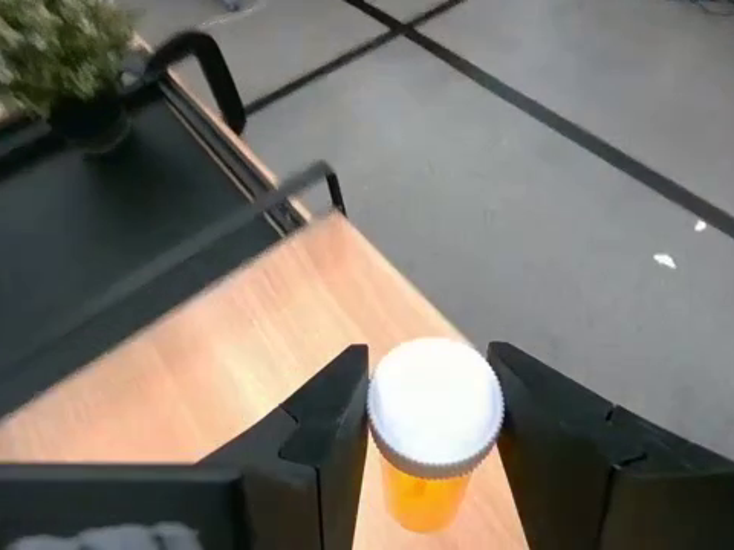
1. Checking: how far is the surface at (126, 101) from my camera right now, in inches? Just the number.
22.5
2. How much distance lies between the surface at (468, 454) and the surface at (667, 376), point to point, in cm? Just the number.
132.6
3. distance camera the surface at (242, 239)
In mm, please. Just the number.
458
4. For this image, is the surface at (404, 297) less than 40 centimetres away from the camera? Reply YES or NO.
YES
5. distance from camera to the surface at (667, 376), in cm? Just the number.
118.5
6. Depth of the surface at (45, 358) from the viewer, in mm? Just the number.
414
